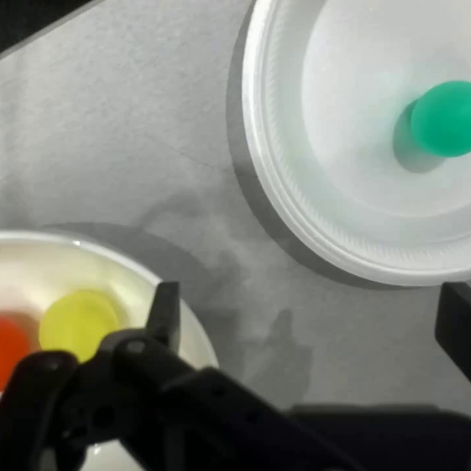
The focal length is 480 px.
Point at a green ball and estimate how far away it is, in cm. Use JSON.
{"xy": [454, 113], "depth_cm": 24.4}
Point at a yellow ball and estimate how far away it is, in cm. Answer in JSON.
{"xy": [82, 316], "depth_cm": 23.4}
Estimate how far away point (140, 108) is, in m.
0.252
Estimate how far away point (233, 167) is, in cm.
26.9
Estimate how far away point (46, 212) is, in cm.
26.0
